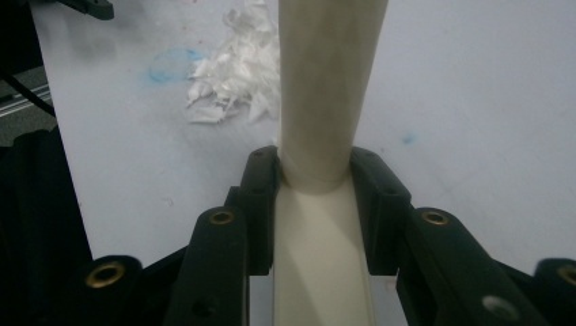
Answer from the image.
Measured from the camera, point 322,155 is 9.0 centimetres away.
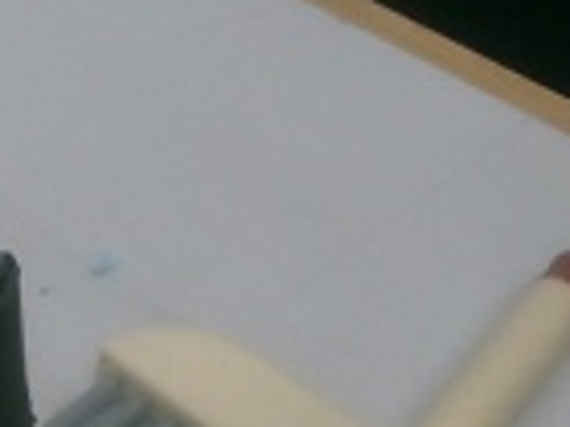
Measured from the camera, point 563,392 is 29.5 centimetres away.
